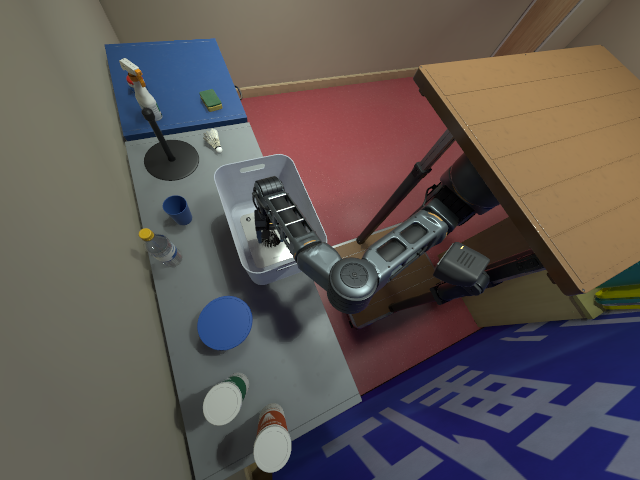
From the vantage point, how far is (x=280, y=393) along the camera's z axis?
0.781 metres

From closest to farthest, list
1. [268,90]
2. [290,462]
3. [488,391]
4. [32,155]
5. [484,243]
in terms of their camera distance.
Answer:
[32,155] → [488,391] → [290,462] → [484,243] → [268,90]

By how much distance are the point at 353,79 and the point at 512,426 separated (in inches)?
115.25

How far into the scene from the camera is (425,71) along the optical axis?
600mm

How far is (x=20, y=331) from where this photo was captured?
1.143 feet

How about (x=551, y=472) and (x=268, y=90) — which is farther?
(x=268, y=90)

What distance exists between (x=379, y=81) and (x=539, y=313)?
2.616 metres

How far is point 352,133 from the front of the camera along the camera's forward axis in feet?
7.968

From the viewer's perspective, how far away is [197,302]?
0.836 m

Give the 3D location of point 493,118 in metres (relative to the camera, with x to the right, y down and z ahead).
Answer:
(0.393, -0.275, 0.575)

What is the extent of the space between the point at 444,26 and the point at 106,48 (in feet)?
9.414

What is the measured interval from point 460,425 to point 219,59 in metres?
1.873

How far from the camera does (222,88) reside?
1.207 metres

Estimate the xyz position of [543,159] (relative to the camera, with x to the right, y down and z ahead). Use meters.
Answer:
(0.485, -0.175, 0.552)

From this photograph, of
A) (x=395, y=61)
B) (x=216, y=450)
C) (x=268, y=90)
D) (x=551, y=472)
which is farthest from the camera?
(x=395, y=61)

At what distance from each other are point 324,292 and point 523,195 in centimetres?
142.5

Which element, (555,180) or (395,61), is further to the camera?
(395,61)

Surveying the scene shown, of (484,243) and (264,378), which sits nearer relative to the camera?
(264,378)

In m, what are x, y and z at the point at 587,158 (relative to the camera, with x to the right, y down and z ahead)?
(0.612, -0.186, 0.582)

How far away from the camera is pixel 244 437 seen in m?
0.725

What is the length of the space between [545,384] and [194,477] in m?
1.171

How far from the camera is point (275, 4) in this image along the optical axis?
180.6cm

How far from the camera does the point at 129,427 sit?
0.510 meters
